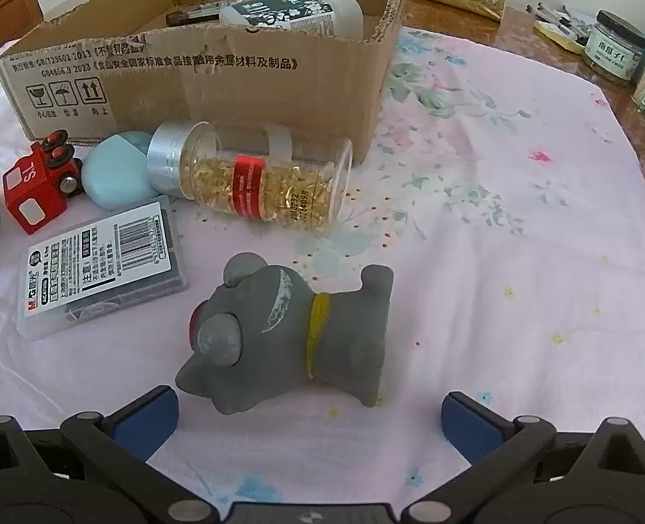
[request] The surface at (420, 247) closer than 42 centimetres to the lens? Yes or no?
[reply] yes
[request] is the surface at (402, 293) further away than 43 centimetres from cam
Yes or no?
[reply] no
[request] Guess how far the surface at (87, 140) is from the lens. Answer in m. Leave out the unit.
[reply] 0.231
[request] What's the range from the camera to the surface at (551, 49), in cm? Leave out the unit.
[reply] 39.6
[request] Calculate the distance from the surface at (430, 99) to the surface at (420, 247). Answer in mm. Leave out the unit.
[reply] 144
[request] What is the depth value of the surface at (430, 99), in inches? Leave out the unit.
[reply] 10.8
